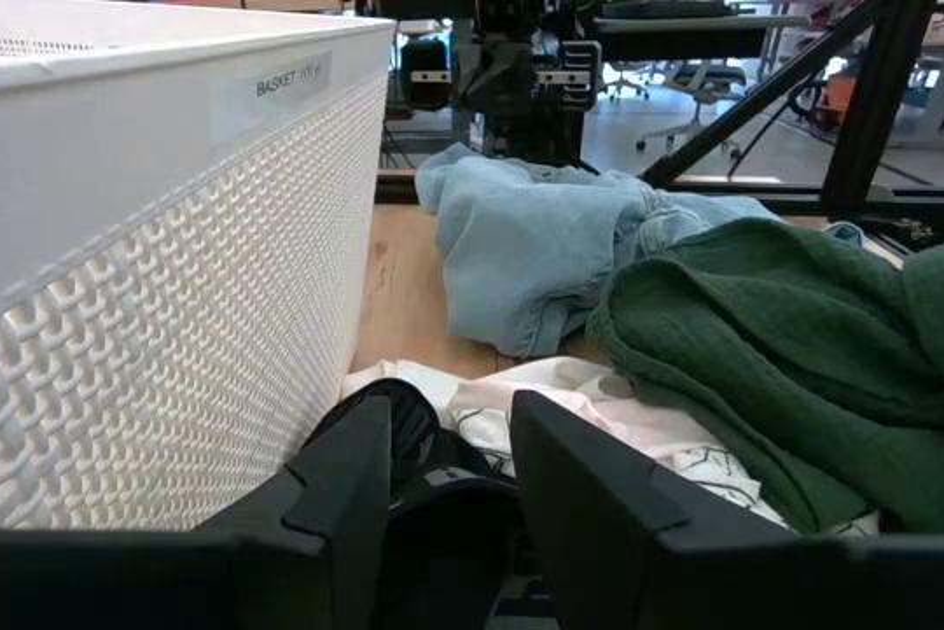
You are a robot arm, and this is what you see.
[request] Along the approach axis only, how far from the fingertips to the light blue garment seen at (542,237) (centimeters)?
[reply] The fingertips would come level with the light blue garment seen at (542,237) after a forward move of 28.4 cm.
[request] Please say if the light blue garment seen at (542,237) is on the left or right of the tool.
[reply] With respect to the fingers, the light blue garment seen at (542,237) is located on the right.
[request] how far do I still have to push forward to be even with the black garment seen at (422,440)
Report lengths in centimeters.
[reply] Along where the gripper points, the separation between its tips and the black garment seen at (422,440) is 9.7 cm.
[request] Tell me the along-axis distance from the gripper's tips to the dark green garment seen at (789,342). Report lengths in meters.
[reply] The forward distance from the fingertips along the approach axis to the dark green garment seen at (789,342) is 0.144 m.
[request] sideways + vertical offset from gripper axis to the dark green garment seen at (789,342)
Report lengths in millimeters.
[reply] The sideways and vertical offset from the gripper's axis to the dark green garment seen at (789,342) is 166 mm right and 42 mm down.
